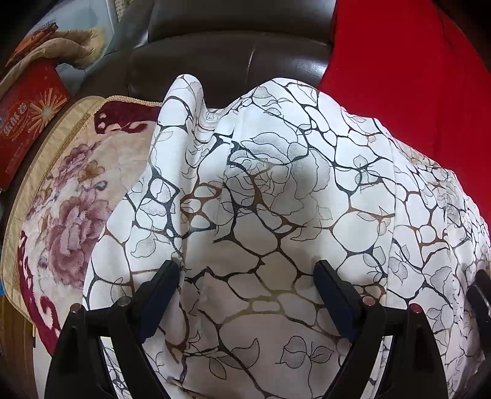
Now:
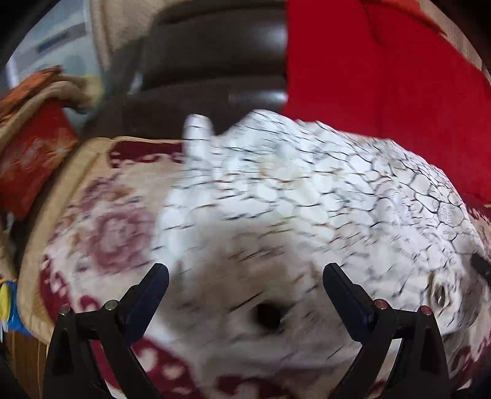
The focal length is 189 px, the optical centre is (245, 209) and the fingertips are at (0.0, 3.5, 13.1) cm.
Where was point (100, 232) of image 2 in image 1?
[63, 221]
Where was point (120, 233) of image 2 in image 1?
[79, 230]
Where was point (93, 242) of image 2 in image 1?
[56, 234]
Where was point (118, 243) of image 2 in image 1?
[75, 246]
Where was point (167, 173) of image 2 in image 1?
[143, 152]
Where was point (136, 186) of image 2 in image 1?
[108, 166]
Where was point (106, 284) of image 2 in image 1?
[58, 292]
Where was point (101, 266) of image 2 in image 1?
[56, 270]
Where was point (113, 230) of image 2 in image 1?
[74, 223]
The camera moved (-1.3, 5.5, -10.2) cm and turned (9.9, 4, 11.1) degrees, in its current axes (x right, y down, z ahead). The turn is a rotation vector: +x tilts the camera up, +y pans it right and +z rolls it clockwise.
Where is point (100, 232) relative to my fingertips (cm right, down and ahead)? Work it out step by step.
Same point in image 1: (63, 221)
Lens distortion: too large to triangulate
Depth by eye ≈ 24.2 cm
Right of the camera ≈ -23.8 cm
Down from the camera ≈ 3.7 cm
From the fingertips = (right, down, depth) − fingertips = (-23.8, 3.7, 24.2) − (0.0, 3.5, 13.1) = (-23.8, 0.2, 11.1) cm
Between the fingers? no
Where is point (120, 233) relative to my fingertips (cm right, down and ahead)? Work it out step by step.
Same point in image 1: (79, 230)
Lens distortion: too large to triangulate
Depth by eye ≈ 23.8 cm
Right of the camera ≈ -18.7 cm
Down from the camera ≈ 3.6 cm
From the fingertips = (right, down, depth) − fingertips = (-18.7, 3.6, 23.8) − (0.0, 3.5, 13.1) = (-18.7, 0.1, 10.7) cm
Between the fingers? no
